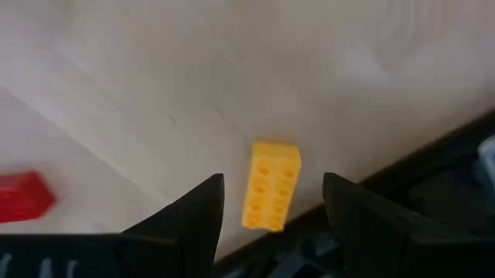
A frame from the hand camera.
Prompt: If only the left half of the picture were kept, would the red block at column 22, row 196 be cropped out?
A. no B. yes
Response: A

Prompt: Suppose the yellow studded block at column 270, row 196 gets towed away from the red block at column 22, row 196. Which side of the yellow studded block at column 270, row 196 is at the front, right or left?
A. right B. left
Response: A

